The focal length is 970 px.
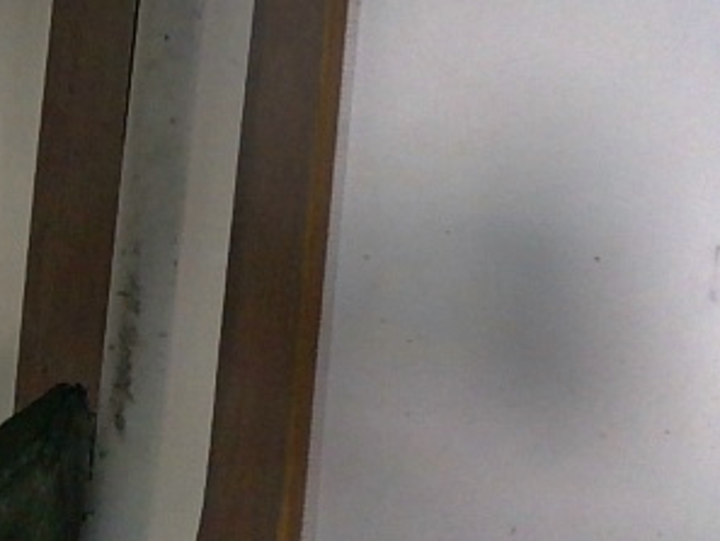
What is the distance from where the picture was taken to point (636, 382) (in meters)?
0.244

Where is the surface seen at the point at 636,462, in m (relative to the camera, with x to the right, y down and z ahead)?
(0.071, 0.049, 0.245)

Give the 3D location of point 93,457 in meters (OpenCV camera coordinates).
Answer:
(-0.028, 0.020, 0.105)

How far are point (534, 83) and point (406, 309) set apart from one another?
0.228 ft

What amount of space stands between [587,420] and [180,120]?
171 mm

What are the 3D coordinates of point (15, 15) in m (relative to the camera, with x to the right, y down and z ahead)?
(-0.037, -0.027, 0.104)

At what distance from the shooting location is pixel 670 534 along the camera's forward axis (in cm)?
24.3

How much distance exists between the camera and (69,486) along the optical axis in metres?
0.093

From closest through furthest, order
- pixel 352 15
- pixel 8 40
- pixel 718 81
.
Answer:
pixel 8 40 < pixel 718 81 < pixel 352 15

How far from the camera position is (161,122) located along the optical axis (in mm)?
107

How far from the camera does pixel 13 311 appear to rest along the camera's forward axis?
4.19 inches

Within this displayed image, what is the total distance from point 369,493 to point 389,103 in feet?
0.352

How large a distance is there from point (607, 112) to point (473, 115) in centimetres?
3.5

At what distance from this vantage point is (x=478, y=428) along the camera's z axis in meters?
0.259

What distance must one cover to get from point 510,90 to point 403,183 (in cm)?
3.8

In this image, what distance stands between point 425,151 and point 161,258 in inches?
6.32

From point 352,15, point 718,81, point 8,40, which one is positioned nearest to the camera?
point 8,40

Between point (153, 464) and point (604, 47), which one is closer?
point (153, 464)

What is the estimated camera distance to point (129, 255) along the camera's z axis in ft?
0.352

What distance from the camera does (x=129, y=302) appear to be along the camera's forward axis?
10.7 cm

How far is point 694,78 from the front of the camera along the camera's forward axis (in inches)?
9.33

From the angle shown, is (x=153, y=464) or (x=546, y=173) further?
(x=546, y=173)
